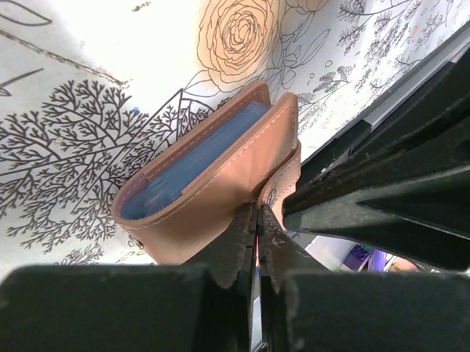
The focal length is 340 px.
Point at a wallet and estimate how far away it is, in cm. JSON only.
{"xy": [230, 165], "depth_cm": 11.8}
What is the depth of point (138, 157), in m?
0.108
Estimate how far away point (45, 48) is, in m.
0.070
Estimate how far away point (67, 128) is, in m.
0.084
